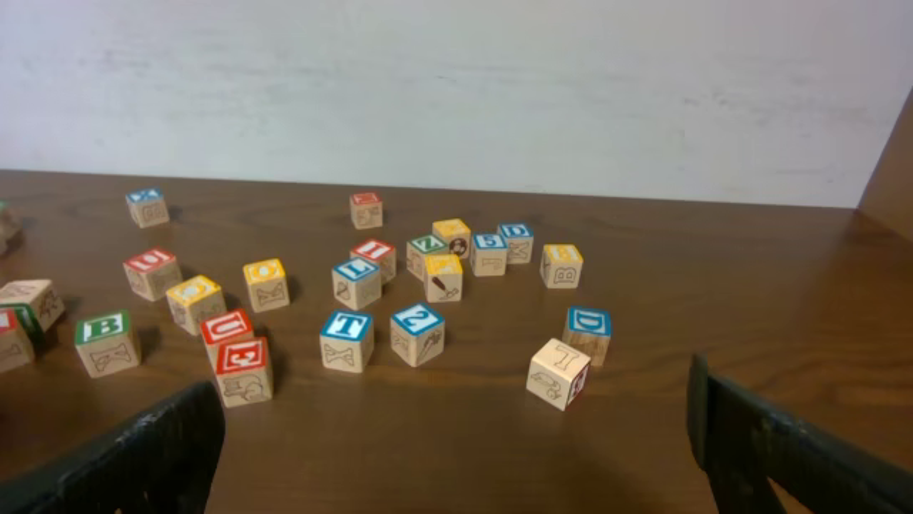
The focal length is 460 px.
Sliding the green-edged block seen at [109, 326] straight sideways in the image until it meets the yellow cube seen at [264, 273], which direction would it travel: right or left?
=> right
To tow the pale block seen at [559, 364] over to the green-edged block seen at [109, 326], which way should the robot drag it, left or right?
=> left
Mirror the photo across its vertical centre line. From the yellow cube seen at [264, 273], which way is the pale block seen at [559, 364] now, right or left?
=> left
If the photo is revealed on screen with a downward wipe, which of the yellow cube seen at [264, 273] or the pale block seen at [559, 364] shows up first?
=> the yellow cube
